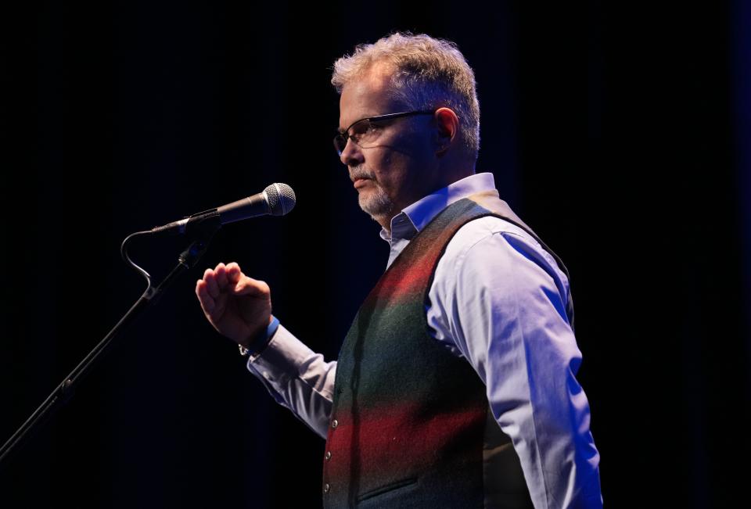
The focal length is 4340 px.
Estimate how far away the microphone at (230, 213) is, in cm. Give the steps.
Edges: (151, 229), (293, 208)
Real span across the line of sight ≈ 20.7 cm
Span in pixels = √((293 − 151)² + (229 − 208)²) = 144 px
Depth = focal length × real span / span in pixels = 4340 × 20.7 / 144 = 623.9 cm
